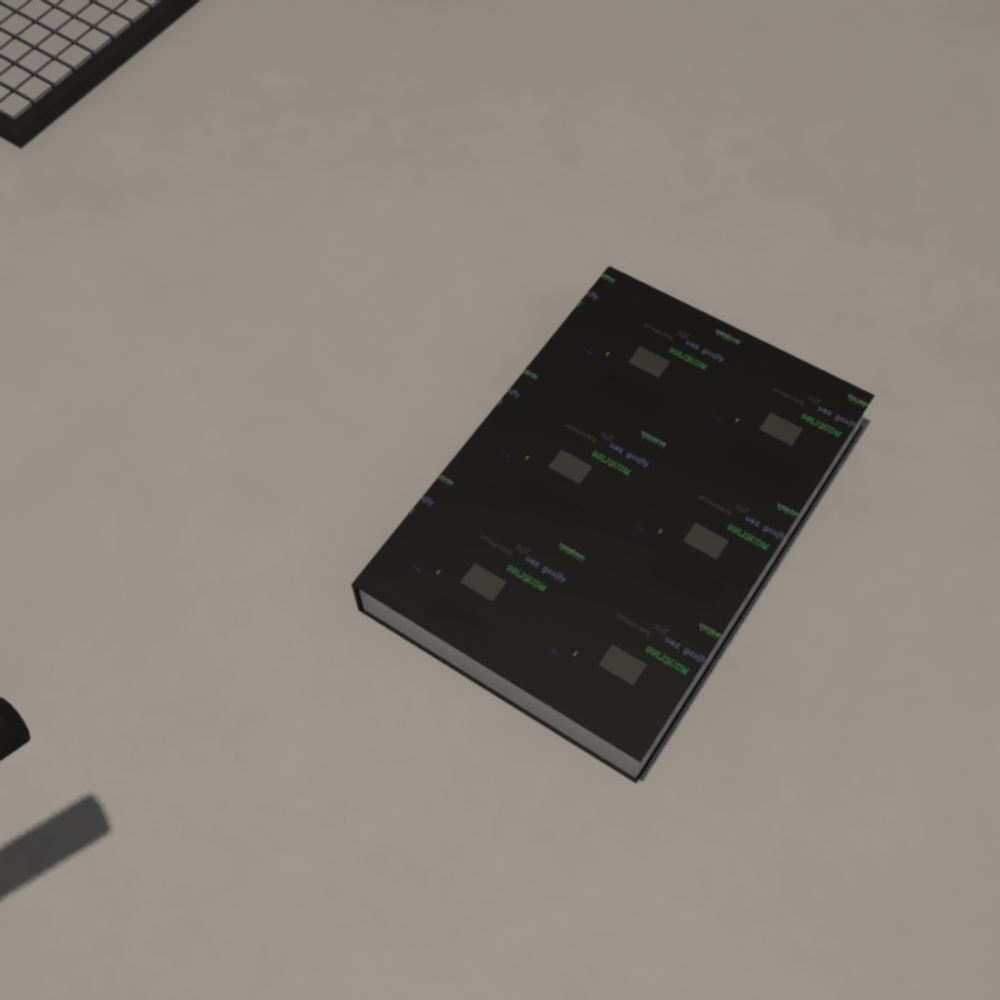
the book @ x=614, y=517 depth (from camera) (cm) = 67.5
depth to the surface at x=66, y=981 (cm) = 59.4
nearest pick (the surface at x=184, y=327, the surface at x=455, y=708) = surface at x=455, y=708
est. distance the book @ x=614, y=517 to the surface at x=995, y=340 (cm) = 27.1
the surface at x=434, y=407 camera range (cm) = 75.1
the surface at x=995, y=340 depth (cm) = 76.6
the surface at x=624, y=551 distance to camera (cm) = 66.4
the surface at x=464, y=625 camera distance (cm) = 64.5
